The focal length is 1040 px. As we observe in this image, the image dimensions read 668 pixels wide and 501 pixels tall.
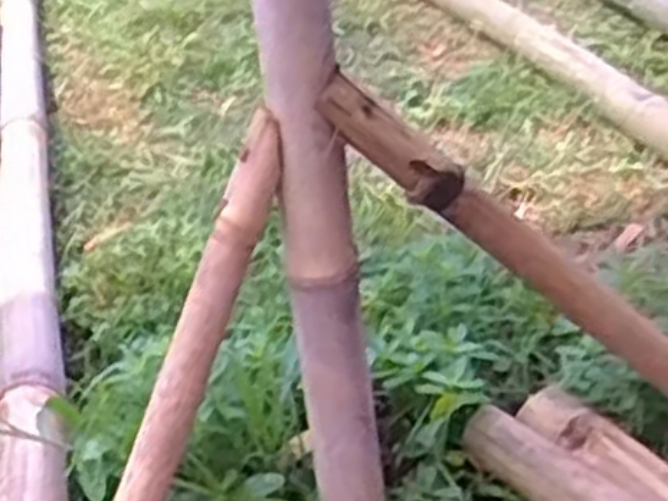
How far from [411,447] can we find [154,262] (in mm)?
473

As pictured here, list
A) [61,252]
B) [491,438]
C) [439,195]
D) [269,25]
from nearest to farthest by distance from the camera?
1. [269,25]
2. [439,195]
3. [491,438]
4. [61,252]

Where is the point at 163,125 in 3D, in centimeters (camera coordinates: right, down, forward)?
(-28.2, -20.6, 169.5)

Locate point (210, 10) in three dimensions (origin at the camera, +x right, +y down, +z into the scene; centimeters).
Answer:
(-24.4, -47.5, 201.3)

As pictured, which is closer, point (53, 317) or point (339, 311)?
point (339, 311)

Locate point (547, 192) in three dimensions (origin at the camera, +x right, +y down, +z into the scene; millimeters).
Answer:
(295, -83, 1447)

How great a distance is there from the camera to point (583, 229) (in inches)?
54.35

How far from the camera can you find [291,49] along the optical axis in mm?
719

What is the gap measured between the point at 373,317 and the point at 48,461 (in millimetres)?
407

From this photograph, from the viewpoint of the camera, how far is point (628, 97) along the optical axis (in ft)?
4.97

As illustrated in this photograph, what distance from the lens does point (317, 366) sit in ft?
2.75

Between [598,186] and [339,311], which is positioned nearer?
[339,311]

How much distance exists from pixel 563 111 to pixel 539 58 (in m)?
0.15

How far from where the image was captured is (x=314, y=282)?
809mm

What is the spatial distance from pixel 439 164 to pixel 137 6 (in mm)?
1668

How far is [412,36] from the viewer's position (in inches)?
75.05

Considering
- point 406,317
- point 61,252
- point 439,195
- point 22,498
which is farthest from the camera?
point 61,252

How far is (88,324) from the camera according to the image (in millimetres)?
1207

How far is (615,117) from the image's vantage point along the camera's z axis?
152.3 cm

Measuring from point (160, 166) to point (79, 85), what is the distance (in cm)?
36.0

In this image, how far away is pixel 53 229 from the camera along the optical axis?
4.490 feet

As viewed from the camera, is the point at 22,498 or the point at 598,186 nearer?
the point at 22,498

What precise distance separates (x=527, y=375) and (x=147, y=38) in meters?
1.19
